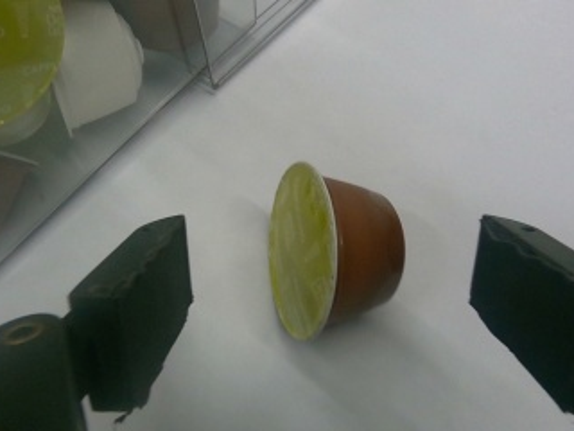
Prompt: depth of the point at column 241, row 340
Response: Around 13.5 centimetres.

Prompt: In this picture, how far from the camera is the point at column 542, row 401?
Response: Around 12.8 centimetres.

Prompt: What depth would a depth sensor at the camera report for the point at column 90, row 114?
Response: Around 14.0 centimetres.

